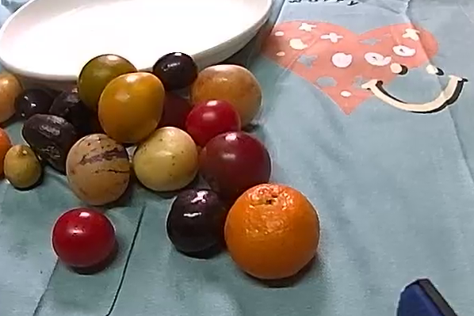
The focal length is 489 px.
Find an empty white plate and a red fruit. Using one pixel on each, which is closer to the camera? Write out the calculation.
Empty white plate: at (137, 19), depth ≈ 46.8 cm
Red fruit: at (83, 238), depth ≈ 23.9 cm
Compare the depths: 23.9 < 46.8
Closer to the camera: red fruit
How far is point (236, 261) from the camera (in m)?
0.23
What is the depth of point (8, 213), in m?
0.29
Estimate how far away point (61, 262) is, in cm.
25.3
